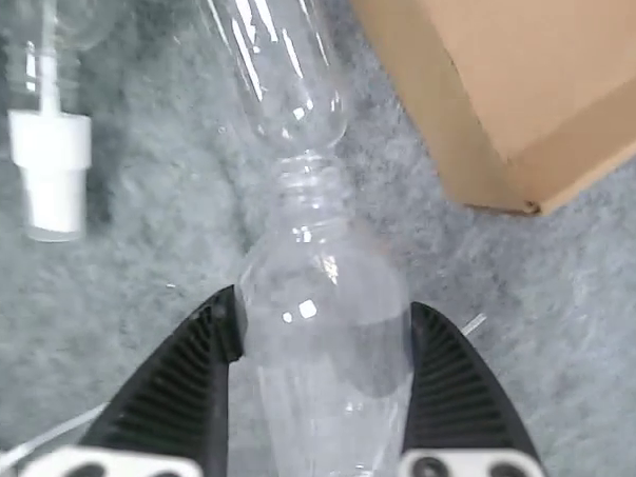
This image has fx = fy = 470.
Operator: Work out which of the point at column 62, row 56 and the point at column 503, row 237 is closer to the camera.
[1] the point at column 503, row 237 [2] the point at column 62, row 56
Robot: 2
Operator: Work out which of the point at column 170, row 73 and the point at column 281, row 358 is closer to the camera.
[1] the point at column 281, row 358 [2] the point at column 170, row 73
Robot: 1
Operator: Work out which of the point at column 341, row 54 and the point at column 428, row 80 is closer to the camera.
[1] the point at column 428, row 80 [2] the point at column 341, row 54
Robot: 1
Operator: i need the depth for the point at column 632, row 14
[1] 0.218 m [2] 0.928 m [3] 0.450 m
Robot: 1
